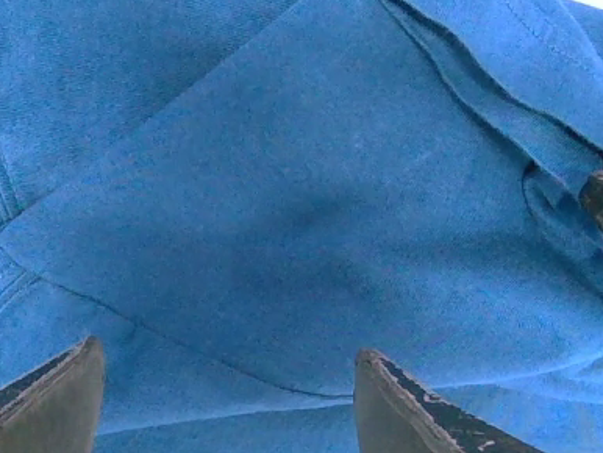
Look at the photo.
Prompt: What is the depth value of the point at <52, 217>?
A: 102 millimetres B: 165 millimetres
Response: B

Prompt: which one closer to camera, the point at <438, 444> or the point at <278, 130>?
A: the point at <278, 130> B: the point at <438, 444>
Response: B

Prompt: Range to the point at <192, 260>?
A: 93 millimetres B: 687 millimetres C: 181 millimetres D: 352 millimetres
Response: C

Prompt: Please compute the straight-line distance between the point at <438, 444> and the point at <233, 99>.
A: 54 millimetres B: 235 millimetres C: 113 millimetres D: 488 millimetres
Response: C

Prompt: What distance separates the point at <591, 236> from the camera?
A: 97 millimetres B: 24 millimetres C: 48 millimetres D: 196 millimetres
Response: D

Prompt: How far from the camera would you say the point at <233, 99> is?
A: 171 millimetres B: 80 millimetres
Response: A

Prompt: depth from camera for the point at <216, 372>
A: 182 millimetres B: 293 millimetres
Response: A

